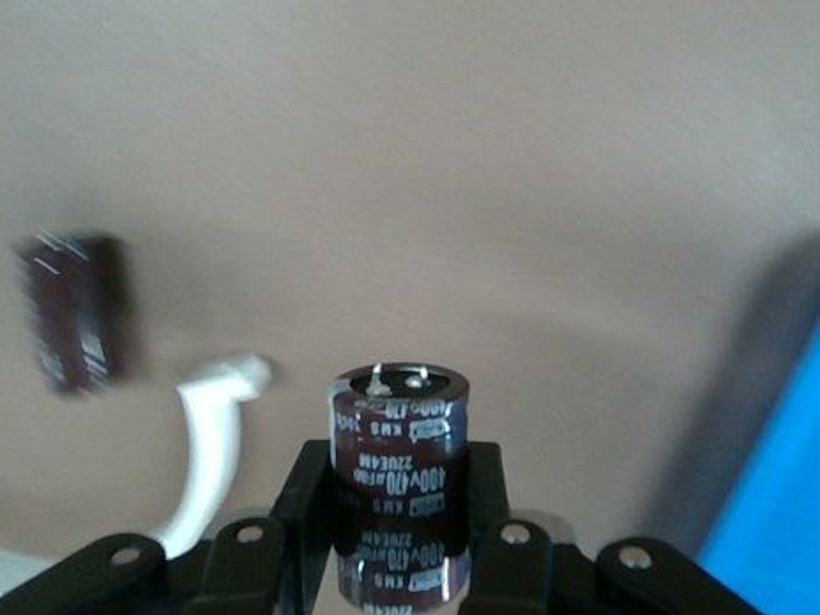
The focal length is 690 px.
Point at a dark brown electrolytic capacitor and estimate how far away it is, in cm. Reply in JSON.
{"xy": [73, 274], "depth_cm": 26.4}
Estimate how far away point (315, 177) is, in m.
0.28
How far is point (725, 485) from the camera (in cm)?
31.4
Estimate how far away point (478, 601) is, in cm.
9.5
